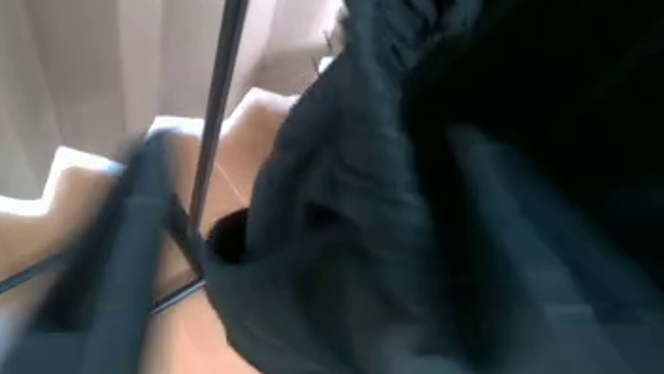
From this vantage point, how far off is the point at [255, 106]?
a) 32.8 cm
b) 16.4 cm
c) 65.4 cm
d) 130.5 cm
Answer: d
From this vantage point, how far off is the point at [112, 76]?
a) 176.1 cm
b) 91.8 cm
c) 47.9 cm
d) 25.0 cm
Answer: b
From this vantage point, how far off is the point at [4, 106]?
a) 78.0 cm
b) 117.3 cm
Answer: a
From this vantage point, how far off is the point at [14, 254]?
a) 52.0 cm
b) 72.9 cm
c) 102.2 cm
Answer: c
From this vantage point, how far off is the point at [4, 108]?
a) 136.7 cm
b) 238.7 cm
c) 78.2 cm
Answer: c
